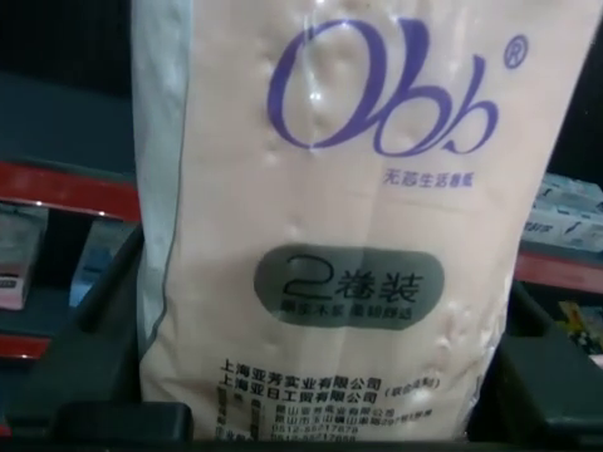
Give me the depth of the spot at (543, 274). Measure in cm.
Roughly 55.2 centimeters from the viewpoint.

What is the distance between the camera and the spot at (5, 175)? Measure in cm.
Approximately 34.9 centimeters.

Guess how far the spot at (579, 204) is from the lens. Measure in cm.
Its depth is about 56.2 centimeters.

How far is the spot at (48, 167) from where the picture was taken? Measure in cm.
Somewhere near 36.1 centimeters.

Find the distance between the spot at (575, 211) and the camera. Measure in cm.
The spot at (575, 211) sits about 54.2 centimeters away.

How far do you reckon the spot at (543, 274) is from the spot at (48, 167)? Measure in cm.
I'd say 58.6 centimeters.

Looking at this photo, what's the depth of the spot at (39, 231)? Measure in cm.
Around 71.4 centimeters.

